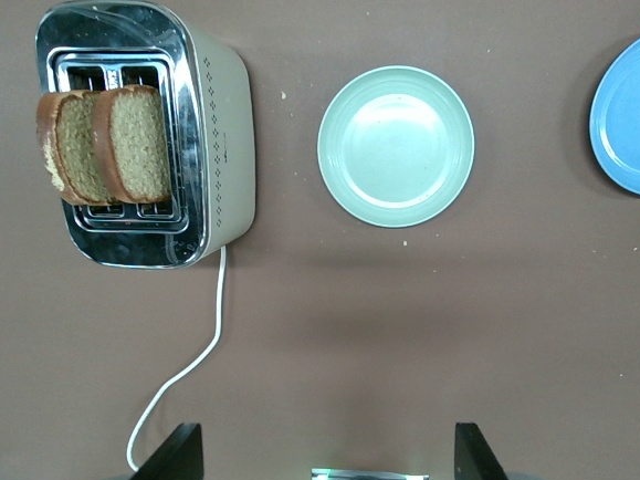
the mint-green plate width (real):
197 mm
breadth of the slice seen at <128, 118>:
65 mm
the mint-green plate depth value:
554 mm
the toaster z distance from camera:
382 mm
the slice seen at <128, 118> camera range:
380 mm
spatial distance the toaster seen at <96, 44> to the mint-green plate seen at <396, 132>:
334 mm
